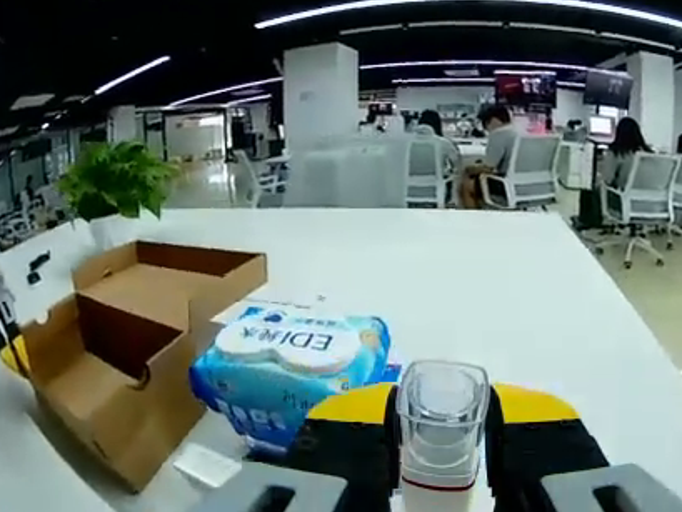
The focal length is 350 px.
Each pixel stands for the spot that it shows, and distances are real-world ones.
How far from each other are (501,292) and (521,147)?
2.053 metres

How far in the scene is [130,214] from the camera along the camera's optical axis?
782mm

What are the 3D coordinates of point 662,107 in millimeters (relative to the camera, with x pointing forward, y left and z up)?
(3560, -5152, 2454)

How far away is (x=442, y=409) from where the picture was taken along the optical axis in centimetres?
9.9

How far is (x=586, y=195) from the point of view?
2.840 m

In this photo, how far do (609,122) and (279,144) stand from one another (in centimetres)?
471.6

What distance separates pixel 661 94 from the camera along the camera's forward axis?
3.490m

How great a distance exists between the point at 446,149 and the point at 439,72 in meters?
2.521

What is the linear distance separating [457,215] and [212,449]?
0.870 meters

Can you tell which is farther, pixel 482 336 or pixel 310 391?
pixel 482 336

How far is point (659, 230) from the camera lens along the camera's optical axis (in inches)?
101.19

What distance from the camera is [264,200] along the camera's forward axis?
3.090 meters

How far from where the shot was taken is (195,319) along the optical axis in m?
0.333

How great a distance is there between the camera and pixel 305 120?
17.538 feet

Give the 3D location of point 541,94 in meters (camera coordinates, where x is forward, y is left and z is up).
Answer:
(2.624, -1.797, 1.519)

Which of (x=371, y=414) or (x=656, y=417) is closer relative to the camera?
(x=371, y=414)

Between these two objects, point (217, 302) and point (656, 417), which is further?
point (217, 302)
